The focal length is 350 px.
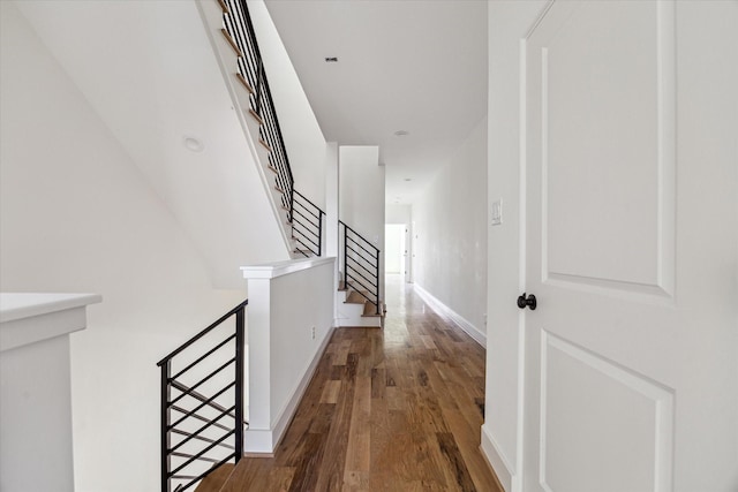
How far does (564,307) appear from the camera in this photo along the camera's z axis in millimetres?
1111

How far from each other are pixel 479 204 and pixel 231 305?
3303mm

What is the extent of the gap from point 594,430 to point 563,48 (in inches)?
45.6

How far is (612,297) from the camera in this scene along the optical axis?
901 mm

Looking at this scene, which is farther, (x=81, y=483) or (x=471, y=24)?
(x=81, y=483)

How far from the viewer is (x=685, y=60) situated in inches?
27.5

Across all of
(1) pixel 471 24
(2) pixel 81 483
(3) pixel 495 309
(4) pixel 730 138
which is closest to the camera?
(4) pixel 730 138

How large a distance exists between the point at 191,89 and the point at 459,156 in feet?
11.8

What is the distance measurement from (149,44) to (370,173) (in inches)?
150

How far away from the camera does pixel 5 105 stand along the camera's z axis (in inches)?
84.4

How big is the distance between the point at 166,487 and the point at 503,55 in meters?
2.82

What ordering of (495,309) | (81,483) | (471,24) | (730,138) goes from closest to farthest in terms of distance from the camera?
(730,138) < (495,309) < (471,24) < (81,483)

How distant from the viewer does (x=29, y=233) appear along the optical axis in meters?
2.45

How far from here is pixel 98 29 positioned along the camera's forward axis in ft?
6.83

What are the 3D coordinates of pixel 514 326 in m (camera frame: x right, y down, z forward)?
(0.61, 0.34, 1.46)

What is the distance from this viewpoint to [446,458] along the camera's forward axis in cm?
175

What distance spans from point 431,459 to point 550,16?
1.97 metres

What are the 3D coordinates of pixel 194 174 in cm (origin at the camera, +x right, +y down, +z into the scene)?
(-149, -61, 296)

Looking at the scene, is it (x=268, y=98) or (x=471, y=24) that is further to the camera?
(x=268, y=98)

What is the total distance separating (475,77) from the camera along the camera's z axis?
112 inches

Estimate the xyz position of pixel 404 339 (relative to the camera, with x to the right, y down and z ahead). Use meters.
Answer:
(0.43, 1.13, 4.20)

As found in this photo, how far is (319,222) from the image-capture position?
17.4 ft
